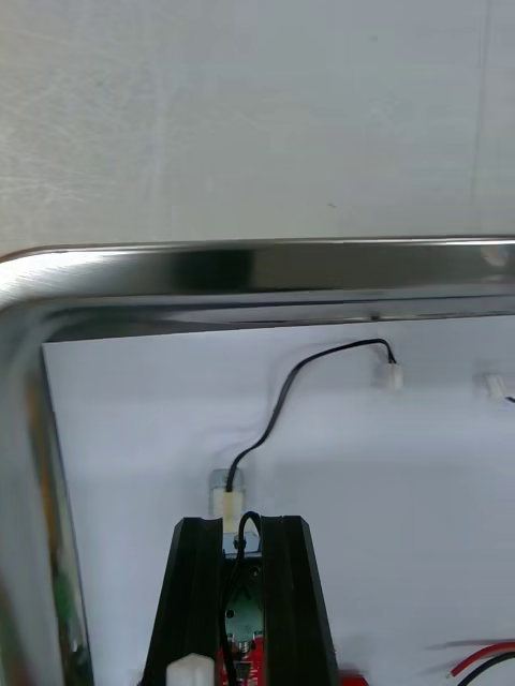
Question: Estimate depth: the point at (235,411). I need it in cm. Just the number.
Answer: 13.3

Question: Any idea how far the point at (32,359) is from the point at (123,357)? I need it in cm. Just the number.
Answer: 2.5

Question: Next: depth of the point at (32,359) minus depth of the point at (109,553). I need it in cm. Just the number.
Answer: -2.1

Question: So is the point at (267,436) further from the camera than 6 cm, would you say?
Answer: yep

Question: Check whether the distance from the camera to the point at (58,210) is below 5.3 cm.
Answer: nope

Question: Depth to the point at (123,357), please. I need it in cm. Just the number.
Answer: 12.6

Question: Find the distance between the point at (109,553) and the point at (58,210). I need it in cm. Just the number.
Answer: 11.0

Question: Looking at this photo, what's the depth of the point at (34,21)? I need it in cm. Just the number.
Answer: 10.9

